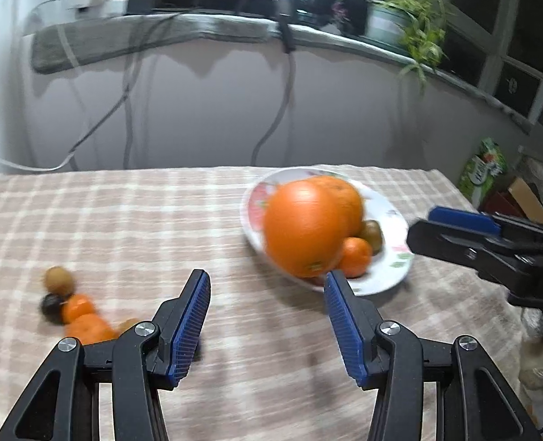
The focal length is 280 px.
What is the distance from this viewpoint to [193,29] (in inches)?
13.12

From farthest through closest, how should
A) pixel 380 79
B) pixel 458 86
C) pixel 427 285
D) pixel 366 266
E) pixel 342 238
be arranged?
pixel 458 86, pixel 380 79, pixel 427 285, pixel 366 266, pixel 342 238

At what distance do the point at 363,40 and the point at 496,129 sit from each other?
1.951 feet

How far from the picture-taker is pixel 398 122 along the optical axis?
22.37 inches

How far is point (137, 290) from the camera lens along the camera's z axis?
0.206 meters

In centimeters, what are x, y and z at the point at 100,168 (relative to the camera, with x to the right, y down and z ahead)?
(-34.0, -10.0, 46.4)

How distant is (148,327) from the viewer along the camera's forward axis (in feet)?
0.256

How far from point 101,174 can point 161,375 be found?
316 mm

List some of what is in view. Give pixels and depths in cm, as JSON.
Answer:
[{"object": "checked cloth", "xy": [139, 221], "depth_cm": 26.2}]

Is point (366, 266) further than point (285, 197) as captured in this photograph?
Yes

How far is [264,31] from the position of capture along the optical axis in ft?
1.206

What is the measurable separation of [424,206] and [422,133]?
33.6cm

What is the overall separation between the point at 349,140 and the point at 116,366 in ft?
1.960

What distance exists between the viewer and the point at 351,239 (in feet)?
0.793

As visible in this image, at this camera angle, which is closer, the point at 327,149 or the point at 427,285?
the point at 427,285

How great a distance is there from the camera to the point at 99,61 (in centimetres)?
32.7

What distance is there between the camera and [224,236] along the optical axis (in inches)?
10.66

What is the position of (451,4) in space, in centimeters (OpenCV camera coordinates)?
(104.0, -120.0, 93.1)
